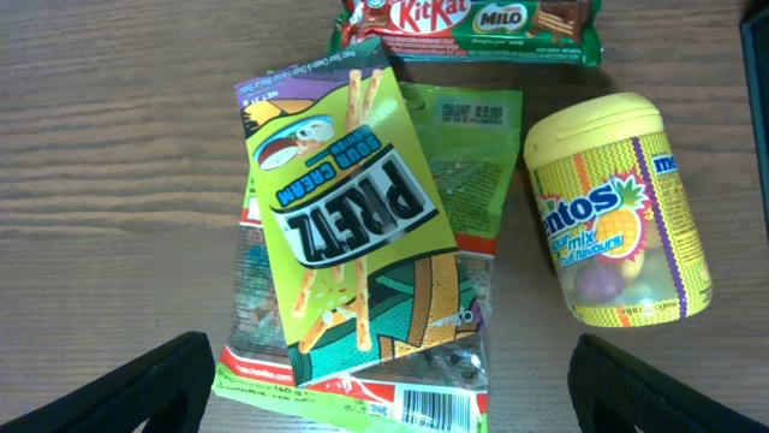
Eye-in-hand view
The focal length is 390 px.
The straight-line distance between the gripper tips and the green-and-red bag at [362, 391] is 3.9 inches.
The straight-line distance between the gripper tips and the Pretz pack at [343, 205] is 3.5 inches.
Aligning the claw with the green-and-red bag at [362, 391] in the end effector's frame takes 0.4 inches left and 3.2 inches down.
